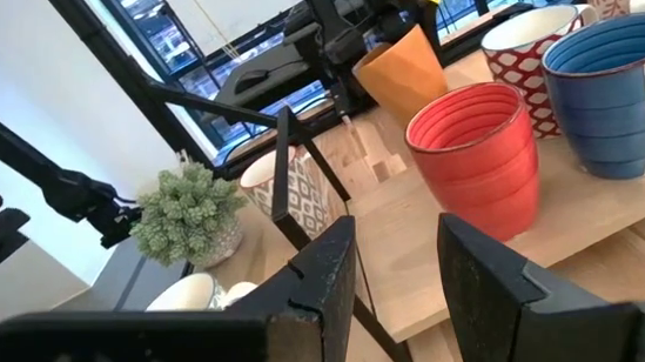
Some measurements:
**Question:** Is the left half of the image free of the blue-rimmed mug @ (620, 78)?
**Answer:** yes

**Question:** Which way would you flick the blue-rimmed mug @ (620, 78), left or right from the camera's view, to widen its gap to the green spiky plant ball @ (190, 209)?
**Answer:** right

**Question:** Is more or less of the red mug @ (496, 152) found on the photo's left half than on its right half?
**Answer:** less

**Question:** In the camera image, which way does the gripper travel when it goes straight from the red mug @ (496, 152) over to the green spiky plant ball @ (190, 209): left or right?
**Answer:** left

